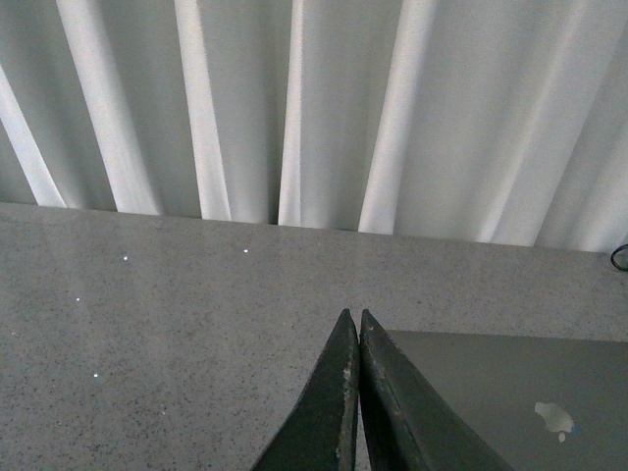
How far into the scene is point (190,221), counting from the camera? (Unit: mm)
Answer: 642 mm
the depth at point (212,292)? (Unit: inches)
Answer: 19.4 in
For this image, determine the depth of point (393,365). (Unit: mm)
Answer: 77 mm
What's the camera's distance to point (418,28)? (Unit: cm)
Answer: 44.8 cm
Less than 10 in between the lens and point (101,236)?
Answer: no
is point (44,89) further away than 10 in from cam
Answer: yes
